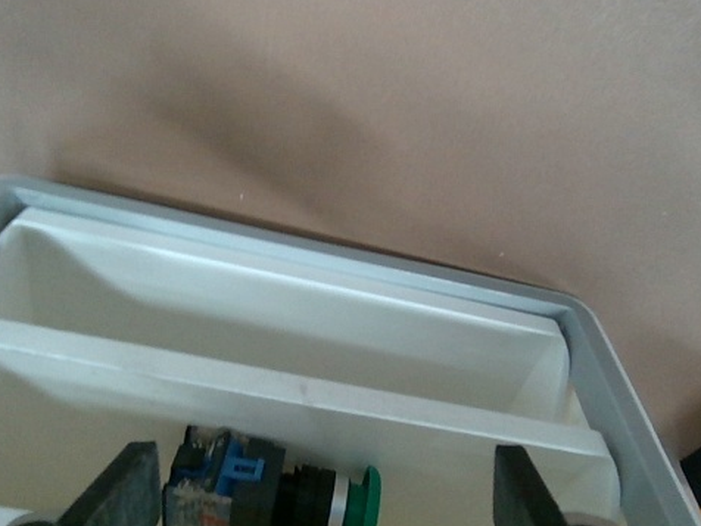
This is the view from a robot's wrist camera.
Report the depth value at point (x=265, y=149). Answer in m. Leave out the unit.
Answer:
0.248
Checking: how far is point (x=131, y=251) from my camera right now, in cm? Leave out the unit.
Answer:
25.0
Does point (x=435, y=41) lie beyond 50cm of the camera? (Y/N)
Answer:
N
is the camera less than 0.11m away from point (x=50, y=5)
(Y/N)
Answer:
N
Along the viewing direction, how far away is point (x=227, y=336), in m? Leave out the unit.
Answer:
0.278
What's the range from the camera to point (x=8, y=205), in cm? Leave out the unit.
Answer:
24.3
